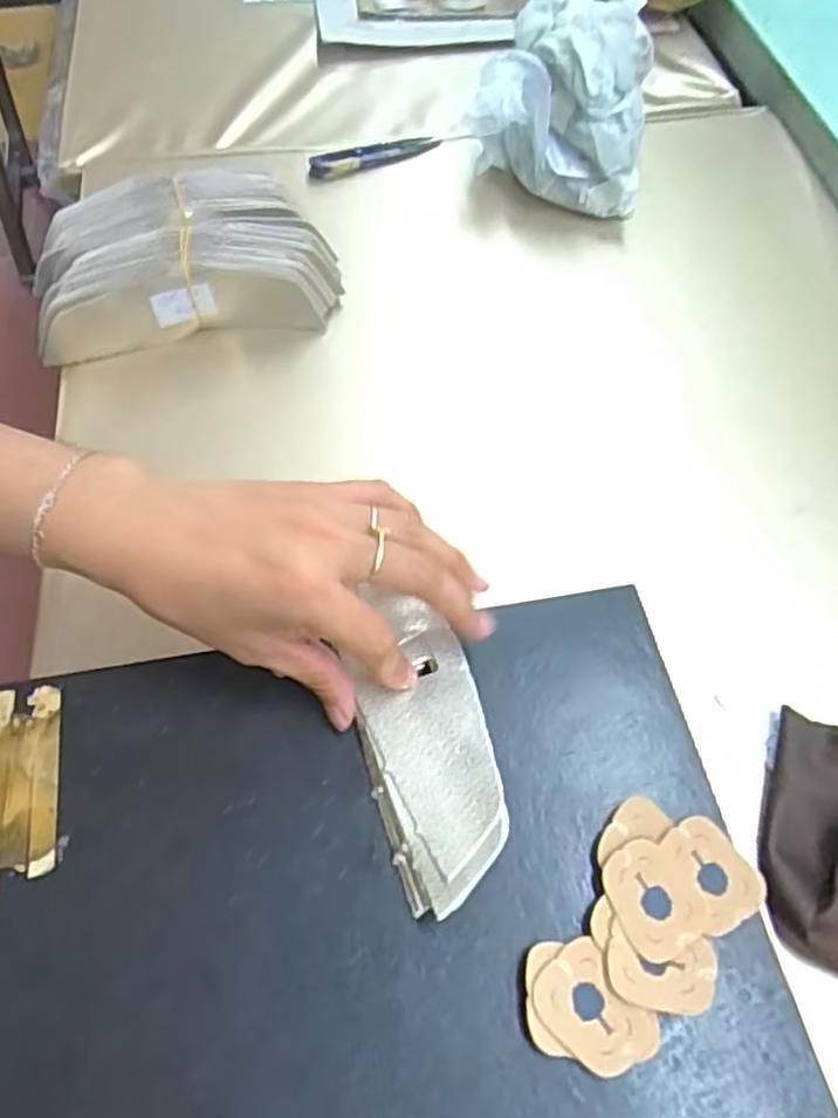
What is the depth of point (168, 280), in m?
0.453
